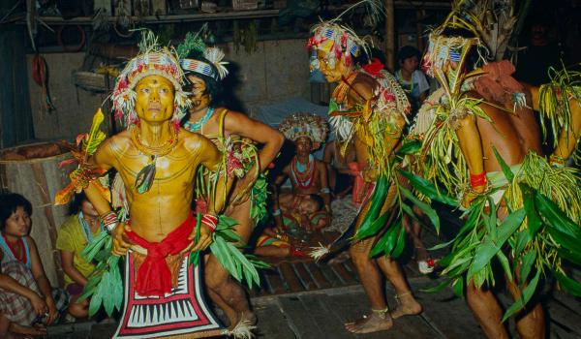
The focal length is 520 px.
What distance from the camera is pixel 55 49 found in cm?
952

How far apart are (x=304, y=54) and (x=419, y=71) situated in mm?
2629

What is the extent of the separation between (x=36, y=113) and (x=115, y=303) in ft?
23.9

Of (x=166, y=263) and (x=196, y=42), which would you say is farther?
(x=196, y=42)

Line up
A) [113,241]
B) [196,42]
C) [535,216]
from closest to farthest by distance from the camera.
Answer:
[535,216] < [113,241] < [196,42]

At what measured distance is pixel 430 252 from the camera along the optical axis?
623 centimetres

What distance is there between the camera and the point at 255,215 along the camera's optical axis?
14.3ft

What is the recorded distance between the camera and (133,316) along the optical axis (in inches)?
136

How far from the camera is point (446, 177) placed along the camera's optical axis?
380 centimetres

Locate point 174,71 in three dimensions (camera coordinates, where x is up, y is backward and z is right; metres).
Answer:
(0.67, -3.52, -0.78)

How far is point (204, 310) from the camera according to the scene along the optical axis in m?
3.54

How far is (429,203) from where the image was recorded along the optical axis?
412cm

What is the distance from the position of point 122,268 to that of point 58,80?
6977 millimetres

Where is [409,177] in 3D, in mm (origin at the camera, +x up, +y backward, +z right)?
(-59, -3732, 853)

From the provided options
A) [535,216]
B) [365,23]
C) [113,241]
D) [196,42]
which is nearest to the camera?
[535,216]

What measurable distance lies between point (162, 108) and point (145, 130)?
22 cm

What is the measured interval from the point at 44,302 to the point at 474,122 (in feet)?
12.7

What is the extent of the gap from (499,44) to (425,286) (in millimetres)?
2684

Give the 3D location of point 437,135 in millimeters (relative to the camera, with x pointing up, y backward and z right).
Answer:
(238, -3600, 1017)

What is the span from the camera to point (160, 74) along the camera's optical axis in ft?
11.3

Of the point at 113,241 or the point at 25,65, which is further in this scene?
the point at 25,65

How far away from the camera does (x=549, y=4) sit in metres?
9.56

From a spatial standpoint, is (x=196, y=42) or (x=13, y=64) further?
(x=13, y=64)
